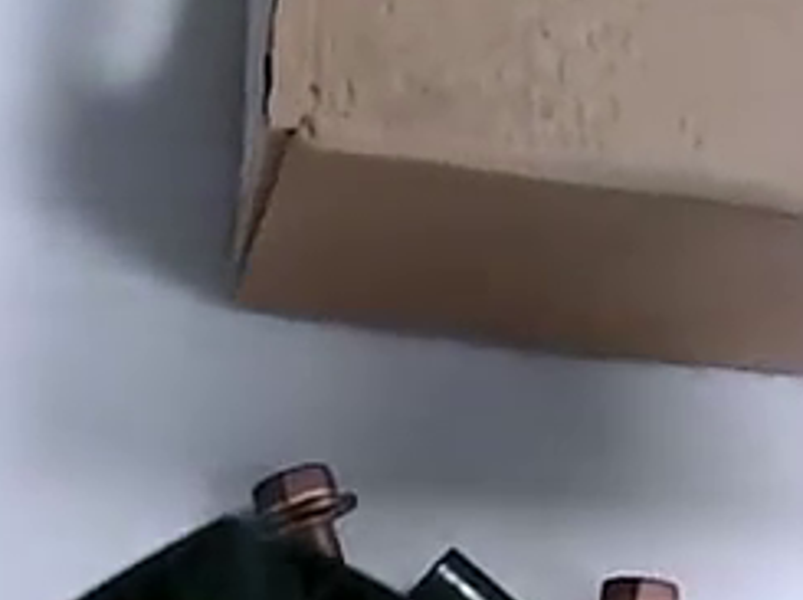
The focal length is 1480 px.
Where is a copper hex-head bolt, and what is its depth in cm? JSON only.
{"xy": [296, 503], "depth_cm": 26.5}
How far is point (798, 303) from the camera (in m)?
0.27
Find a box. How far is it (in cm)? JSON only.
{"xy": [581, 93], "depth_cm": 33.0}
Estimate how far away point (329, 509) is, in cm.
26.7
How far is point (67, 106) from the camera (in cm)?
30.3
